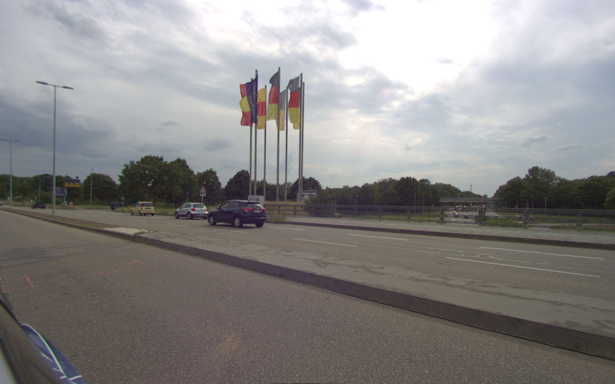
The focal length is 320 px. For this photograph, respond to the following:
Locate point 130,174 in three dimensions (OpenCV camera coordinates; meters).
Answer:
(-38.60, -3.49, 71.78)

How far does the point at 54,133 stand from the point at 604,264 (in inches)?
1275

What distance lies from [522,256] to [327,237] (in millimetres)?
5985

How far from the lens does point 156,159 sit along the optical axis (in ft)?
250

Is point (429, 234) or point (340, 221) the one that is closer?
point (429, 234)

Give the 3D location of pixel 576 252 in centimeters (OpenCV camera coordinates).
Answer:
(845, 184, 988)

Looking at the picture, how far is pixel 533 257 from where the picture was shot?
8314 millimetres

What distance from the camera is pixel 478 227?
55.6ft

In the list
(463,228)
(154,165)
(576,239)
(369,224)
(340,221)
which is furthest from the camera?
(154,165)

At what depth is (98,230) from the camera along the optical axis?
1295cm

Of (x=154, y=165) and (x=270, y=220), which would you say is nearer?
(x=270, y=220)

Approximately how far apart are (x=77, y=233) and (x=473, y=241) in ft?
49.8

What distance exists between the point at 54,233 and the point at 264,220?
8916mm

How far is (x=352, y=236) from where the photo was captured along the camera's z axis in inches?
508

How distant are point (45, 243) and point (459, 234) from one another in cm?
1600

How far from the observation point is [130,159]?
7326 centimetres

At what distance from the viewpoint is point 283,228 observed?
15975 mm

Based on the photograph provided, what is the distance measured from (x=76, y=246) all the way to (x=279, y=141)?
37.1 metres

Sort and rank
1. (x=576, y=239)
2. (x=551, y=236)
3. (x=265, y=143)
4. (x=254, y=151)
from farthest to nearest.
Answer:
(x=265, y=143) > (x=254, y=151) > (x=551, y=236) > (x=576, y=239)

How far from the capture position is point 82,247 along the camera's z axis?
8.53 meters

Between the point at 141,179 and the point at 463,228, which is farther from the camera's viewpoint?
the point at 141,179

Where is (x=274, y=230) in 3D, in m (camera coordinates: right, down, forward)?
(-1.27, 1.75, 14.52)

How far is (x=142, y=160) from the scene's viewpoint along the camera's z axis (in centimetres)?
7578
